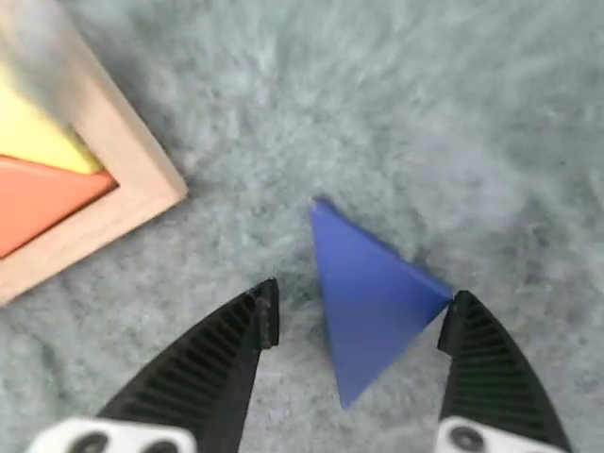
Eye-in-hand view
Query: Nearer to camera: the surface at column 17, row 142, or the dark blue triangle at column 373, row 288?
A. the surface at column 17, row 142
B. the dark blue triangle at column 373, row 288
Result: A
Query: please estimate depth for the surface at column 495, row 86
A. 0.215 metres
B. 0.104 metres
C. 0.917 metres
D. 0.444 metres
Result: B
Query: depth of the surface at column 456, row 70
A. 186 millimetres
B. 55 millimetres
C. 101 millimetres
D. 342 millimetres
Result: C
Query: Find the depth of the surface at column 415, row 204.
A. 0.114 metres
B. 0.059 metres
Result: A
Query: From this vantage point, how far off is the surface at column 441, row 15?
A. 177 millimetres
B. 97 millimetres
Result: B
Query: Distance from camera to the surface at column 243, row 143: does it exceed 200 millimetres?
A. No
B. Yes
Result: A
